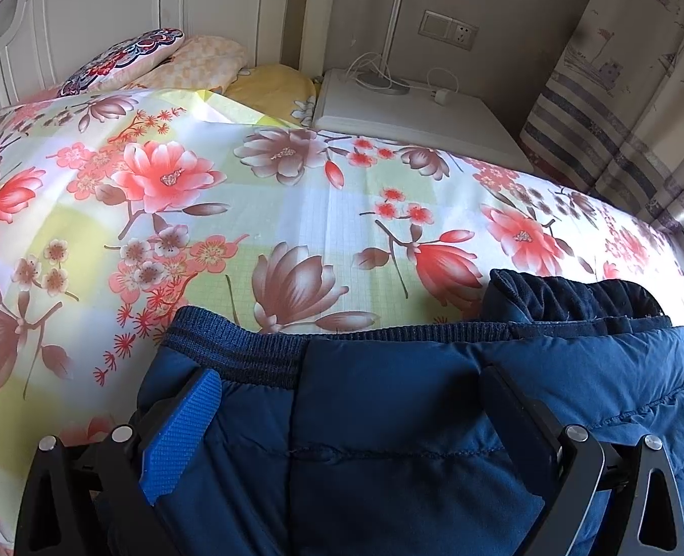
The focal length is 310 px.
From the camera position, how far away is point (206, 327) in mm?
119

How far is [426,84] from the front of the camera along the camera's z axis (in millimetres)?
784

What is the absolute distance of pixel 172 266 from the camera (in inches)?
6.42

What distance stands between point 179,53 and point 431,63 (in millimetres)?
717

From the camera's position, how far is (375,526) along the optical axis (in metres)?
0.082

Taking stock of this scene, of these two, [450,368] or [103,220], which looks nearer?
[450,368]

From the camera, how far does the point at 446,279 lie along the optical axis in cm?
18.9

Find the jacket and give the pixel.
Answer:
[398, 453]

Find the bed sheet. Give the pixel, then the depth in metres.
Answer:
(297, 211), 0.202 metres

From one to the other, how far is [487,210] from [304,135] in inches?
6.86

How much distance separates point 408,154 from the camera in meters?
0.265

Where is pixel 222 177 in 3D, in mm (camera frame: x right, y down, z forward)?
(-89, -75, 212)

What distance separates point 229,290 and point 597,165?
2.784 feet

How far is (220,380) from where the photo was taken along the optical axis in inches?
4.37

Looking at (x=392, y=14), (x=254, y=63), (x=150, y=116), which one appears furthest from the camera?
(x=254, y=63)

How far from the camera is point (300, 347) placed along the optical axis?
12.4cm

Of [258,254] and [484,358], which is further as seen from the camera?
[258,254]

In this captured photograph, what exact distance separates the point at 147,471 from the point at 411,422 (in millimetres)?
89

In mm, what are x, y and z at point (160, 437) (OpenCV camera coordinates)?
(-48, 42, 64)
